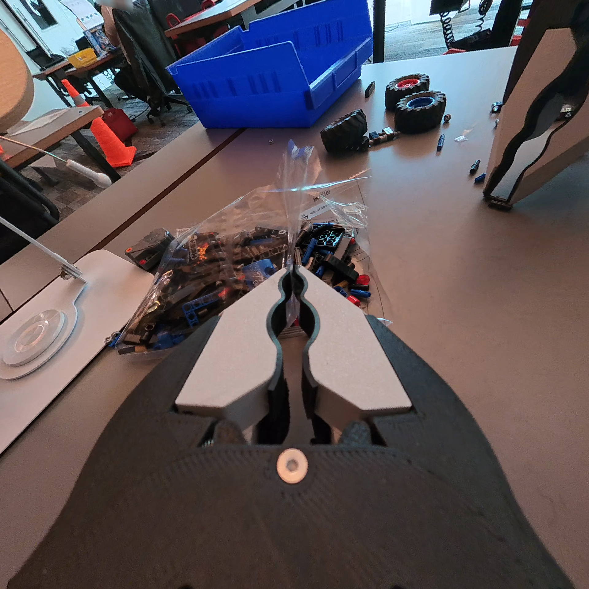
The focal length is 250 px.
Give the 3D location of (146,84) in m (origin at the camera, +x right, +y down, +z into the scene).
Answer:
(-1.629, -2.316, 2.725)

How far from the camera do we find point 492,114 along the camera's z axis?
0.289 meters

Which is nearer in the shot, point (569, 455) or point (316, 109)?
point (569, 455)

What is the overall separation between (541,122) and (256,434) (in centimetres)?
32.1

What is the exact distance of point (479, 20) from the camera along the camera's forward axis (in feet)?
6.808

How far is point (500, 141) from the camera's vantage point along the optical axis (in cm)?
19.4

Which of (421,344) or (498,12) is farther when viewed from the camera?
(498,12)

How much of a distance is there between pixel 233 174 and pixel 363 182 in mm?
197

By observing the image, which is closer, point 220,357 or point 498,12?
point 220,357

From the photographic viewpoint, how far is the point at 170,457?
0.177 ft

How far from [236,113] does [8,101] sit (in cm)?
34.7

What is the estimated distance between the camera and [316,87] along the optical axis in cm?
34.3

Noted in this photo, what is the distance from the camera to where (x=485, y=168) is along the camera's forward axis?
24.2 cm

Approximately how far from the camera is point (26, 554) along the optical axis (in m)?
0.151

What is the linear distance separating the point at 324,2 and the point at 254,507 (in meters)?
0.643

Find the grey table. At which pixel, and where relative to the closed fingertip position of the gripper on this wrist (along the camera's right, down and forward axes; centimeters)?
(446,318), offset (10.4, 3.2, 1.7)

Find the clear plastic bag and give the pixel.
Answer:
(223, 255)

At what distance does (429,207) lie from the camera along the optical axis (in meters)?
0.231

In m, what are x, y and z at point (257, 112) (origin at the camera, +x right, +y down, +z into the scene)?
(-0.062, -0.305, 0.415)
